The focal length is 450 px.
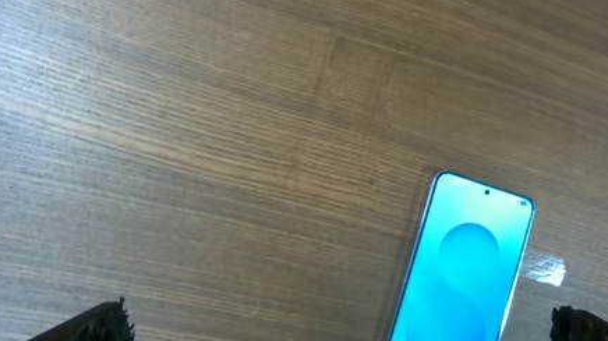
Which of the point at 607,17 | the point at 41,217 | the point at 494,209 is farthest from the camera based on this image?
the point at 607,17

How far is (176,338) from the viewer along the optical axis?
0.26 m

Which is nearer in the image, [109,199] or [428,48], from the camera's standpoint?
[109,199]

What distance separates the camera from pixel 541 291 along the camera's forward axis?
28.3 cm

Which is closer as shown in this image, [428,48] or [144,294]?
[144,294]

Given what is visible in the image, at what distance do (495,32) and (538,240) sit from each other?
140mm

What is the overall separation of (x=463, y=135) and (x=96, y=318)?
24.2 centimetres

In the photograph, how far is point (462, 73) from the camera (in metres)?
0.28

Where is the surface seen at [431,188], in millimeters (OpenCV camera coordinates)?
(78, 11, 269)

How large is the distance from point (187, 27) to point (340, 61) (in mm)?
89

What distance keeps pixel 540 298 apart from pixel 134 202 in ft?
0.84

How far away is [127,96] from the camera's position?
257 mm

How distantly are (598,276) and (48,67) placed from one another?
36.1 cm

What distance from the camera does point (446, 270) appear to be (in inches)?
10.52

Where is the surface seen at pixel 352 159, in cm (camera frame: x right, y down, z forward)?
(2.9, -0.7, 27.0)

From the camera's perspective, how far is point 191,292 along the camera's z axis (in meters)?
0.26

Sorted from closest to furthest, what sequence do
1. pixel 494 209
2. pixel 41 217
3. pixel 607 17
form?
pixel 41 217, pixel 494 209, pixel 607 17

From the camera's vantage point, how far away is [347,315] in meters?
0.27

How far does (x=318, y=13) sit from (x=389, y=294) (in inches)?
6.89

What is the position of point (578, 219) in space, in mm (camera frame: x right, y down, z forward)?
(185, 33, 287)

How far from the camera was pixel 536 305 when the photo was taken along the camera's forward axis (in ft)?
0.93

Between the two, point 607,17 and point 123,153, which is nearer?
point 123,153

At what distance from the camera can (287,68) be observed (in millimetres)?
268
